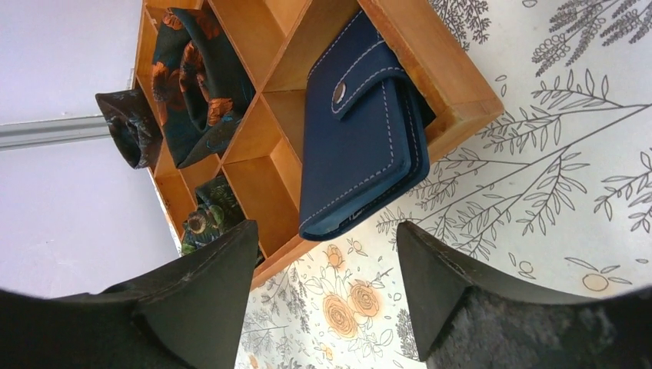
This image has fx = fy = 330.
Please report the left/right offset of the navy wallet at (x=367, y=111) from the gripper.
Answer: That's 1.6 centimeters right.
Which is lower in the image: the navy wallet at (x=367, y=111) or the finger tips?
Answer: The finger tips are lower in the image.
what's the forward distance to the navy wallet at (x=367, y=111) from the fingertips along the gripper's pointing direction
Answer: About 2.9 centimeters.
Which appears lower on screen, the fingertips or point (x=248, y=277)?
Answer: Point (x=248, y=277) is lower in the image.
